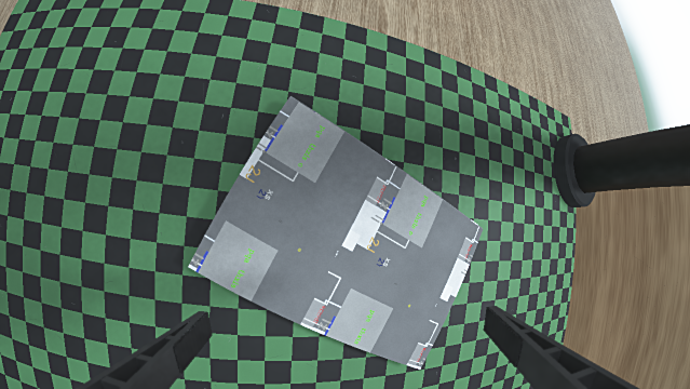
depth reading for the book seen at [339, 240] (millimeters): 190
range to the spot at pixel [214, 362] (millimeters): 169
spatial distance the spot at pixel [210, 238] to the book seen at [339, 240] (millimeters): 78
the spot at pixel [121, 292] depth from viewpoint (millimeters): 153
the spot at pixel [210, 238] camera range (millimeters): 164
